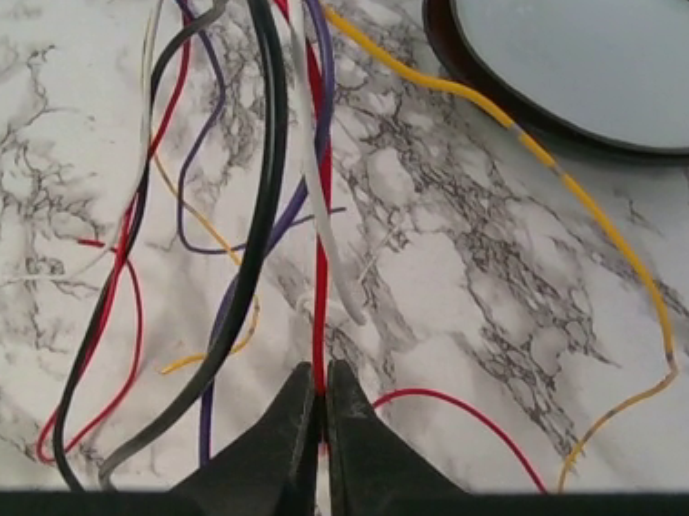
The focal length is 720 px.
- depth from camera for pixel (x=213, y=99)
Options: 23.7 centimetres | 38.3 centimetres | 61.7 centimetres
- 38.3 centimetres
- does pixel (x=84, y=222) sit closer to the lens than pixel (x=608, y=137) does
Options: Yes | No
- Yes
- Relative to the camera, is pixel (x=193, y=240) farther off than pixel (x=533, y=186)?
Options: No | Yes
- No
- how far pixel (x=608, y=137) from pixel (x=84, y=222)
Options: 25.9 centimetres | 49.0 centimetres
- 25.9 centimetres
